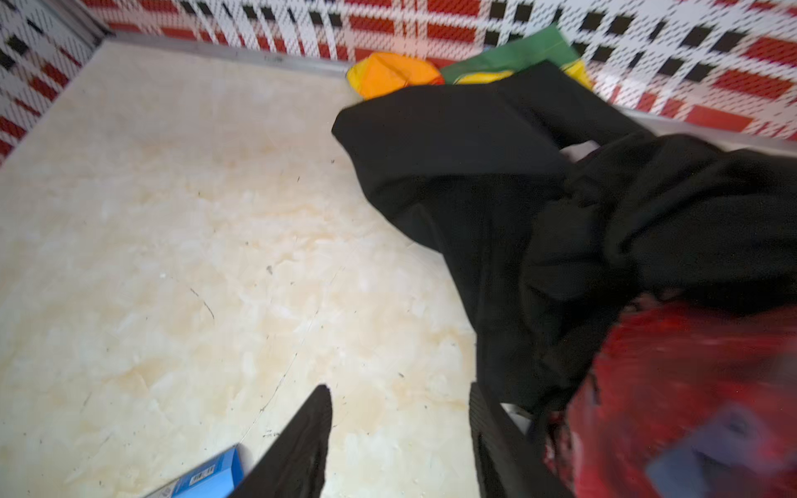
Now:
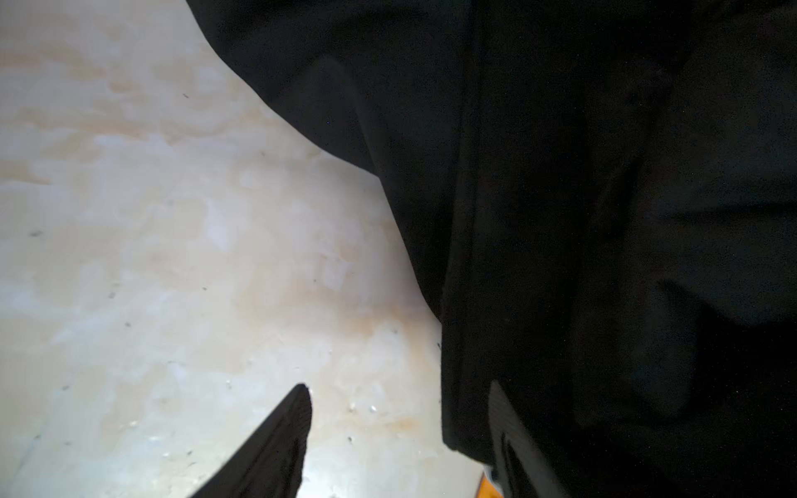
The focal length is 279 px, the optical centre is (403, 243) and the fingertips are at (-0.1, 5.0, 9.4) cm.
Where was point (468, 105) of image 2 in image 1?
[485, 220]
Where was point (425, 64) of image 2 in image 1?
[463, 203]
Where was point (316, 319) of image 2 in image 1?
[408, 332]
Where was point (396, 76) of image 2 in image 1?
[449, 209]
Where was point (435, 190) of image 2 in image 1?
[471, 262]
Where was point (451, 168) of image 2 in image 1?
[478, 251]
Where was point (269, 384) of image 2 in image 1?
[382, 366]
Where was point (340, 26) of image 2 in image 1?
[424, 188]
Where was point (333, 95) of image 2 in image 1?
[419, 218]
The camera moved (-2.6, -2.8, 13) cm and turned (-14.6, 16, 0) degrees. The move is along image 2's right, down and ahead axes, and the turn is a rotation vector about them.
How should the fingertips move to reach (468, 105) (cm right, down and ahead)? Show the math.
In image 1: (485, 220)
Lens distortion: small
With the camera's turn undone = (485, 220) rotated by (14.6, -16, 0) degrees = (407, 147)
Parallax in x = 407 - 468 = -61 px
Pixels from centre = 407 - 403 = 4 px
Depth = (focal length * move right - pixels from centre * move ahead) / parallax = (279 * (-2.6) - 4 * 13) / (-61) = (-725.4 - 52) / (-61) = -777.4 / (-61) = 12.7 cm
Right of the camera: about 2.9 cm
Down from the camera: about -5.9 cm
From the fingertips = (right, down, depth) - fingertips = (2.9, -5.9, 12.7) - (-0.1, 5.0, 9.4) = (3.0, -10.9, 3.3) cm
Would the fingertips close on that exact spot? no
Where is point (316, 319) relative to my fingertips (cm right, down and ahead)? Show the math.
In image 1: (408, 332)
Lens distortion: small
With the camera's turn undone = (408, 332) rotated by (14.6, -16, 0) degrees = (330, 259)
Parallax in y = 259 - 319 = -60 px
Pixels from centre = 259 - 243 = 16 px
Depth = (focal length * move down - pixels from centre * move ahead) / parallax = (279 * (-2.8) - 16 * 13) / (-60) = (-781.2 - 208) / (-60) = -989.2 / (-60) = 16.5 cm
Right of the camera: about -5.1 cm
Down from the camera: about 4.3 cm
From the fingertips = (right, down, depth) - fingertips = (-5.1, 4.3, 16.5) - (-0.1, 5.0, 9.4) = (-5.0, -0.7, 7.1) cm
Would the fingertips close on that exact spot? no
